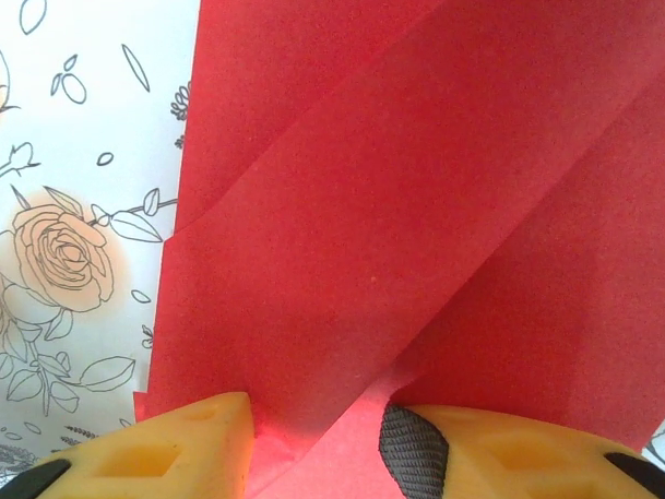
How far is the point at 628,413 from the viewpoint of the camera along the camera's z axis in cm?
7.2

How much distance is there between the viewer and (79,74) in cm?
7.7

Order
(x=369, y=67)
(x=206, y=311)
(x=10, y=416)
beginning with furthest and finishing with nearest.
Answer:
(x=10, y=416), (x=206, y=311), (x=369, y=67)

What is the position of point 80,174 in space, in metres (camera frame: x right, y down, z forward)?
(-0.051, -0.015, 0.085)

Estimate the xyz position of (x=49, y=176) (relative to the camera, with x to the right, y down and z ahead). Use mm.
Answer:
(-59, -15, 87)

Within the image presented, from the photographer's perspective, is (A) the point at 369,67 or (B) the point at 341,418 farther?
(B) the point at 341,418

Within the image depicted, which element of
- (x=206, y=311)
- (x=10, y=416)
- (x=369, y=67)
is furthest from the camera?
(x=10, y=416)

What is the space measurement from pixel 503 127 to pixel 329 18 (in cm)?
3.0

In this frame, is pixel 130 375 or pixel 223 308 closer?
pixel 223 308

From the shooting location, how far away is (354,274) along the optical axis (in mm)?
72

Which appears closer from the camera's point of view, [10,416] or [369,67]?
[369,67]

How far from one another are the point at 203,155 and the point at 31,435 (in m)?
0.11

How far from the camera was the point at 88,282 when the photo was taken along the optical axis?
9.5 cm

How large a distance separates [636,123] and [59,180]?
10.2 cm

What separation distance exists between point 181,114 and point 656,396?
0.310ft

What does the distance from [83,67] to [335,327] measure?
6.6 centimetres

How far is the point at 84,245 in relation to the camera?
91mm

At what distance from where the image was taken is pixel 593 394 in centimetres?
7.2

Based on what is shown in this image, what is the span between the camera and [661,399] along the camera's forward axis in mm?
71

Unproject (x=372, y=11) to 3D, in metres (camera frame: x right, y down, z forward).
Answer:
(0.006, -0.034, 0.061)

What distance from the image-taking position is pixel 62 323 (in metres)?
0.10

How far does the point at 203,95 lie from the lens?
0.07m
